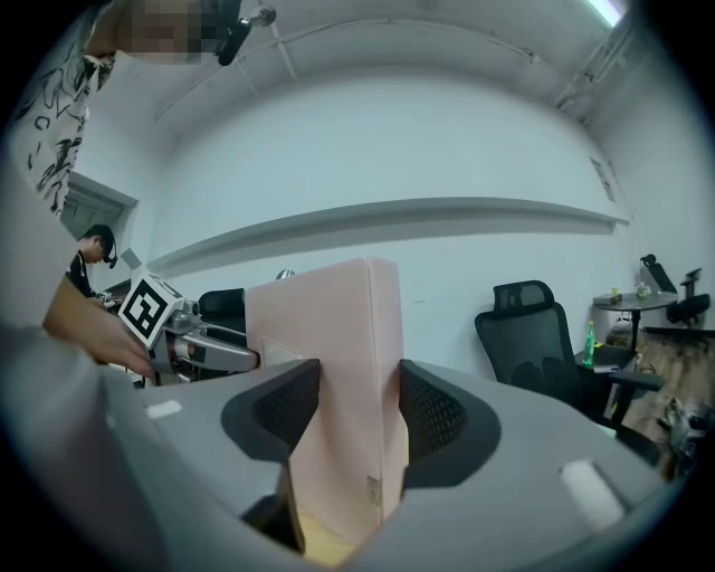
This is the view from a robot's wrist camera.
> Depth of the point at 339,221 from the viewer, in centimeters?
91.4 centimeters.
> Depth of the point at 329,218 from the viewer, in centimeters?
86.4 centimeters.
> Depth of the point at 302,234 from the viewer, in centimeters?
93.2 centimeters.
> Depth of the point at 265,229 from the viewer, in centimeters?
88.2 centimeters.
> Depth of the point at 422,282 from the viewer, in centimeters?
85.0 centimeters.
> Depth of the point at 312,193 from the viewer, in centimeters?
79.2 centimeters.
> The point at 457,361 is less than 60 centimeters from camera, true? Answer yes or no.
No.
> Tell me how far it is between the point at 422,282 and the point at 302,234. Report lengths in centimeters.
72.2 centimeters.
